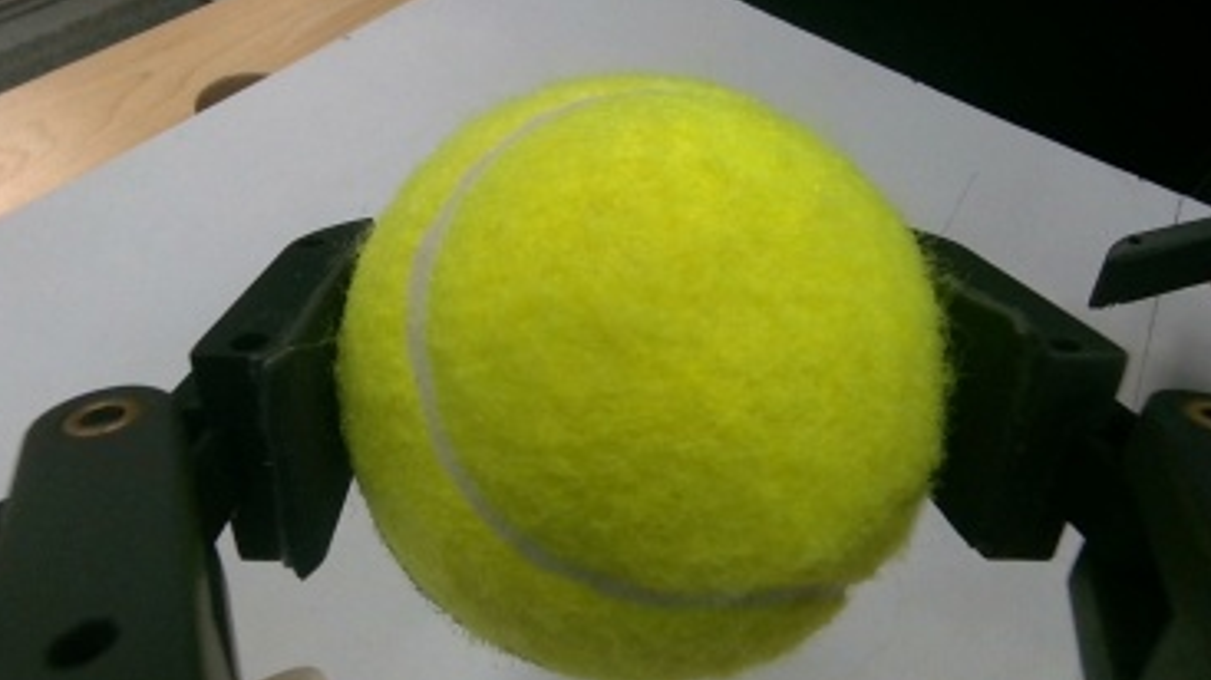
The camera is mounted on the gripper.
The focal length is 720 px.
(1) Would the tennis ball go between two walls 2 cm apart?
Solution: no
